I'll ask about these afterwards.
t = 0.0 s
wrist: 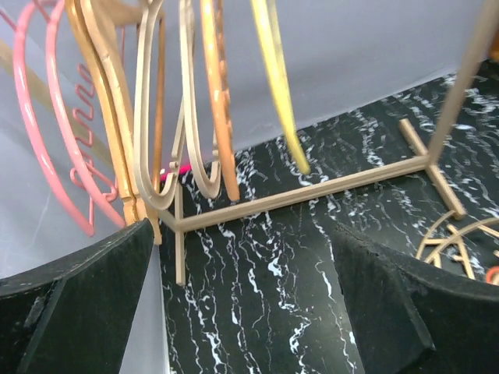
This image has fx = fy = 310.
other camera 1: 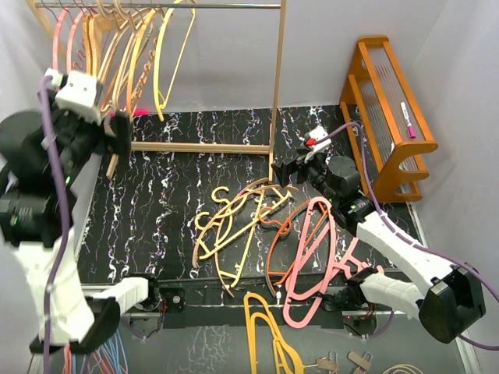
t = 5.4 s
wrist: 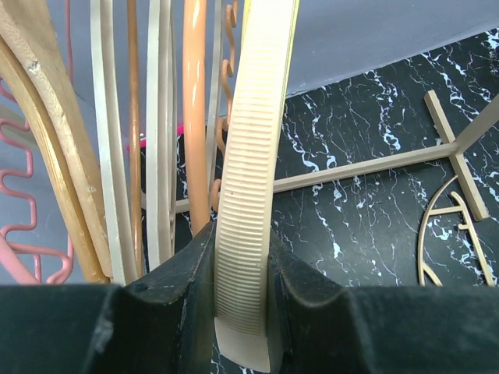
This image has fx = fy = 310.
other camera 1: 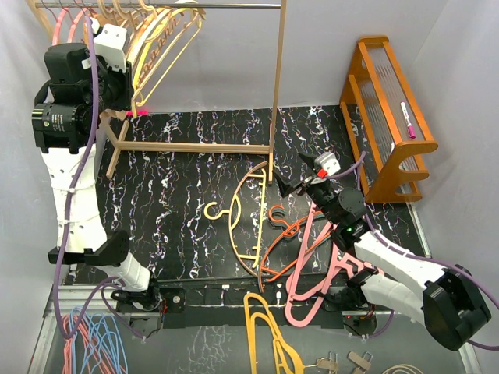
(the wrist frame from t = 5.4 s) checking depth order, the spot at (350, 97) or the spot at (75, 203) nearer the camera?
the spot at (75, 203)

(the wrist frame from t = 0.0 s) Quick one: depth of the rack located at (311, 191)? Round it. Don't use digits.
sixty-nine centimetres

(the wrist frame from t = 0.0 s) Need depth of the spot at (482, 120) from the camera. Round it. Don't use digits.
seventy centimetres

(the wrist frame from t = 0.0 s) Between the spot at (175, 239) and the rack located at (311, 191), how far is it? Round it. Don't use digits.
thirty-three centimetres

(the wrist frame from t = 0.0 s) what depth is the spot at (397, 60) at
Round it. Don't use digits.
seventy-five centimetres

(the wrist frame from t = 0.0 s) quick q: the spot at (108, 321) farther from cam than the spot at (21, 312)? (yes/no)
yes

